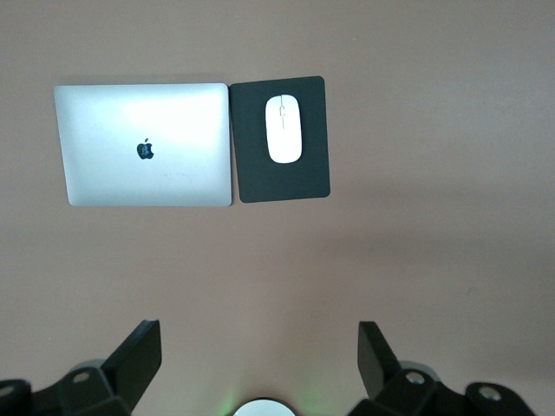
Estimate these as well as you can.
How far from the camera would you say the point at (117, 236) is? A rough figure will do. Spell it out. sixty-three centimetres
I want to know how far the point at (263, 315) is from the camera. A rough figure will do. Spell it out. sixty-six centimetres
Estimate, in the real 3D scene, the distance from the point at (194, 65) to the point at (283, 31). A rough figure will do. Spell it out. sixteen centimetres
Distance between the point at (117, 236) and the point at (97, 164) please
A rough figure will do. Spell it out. fourteen centimetres
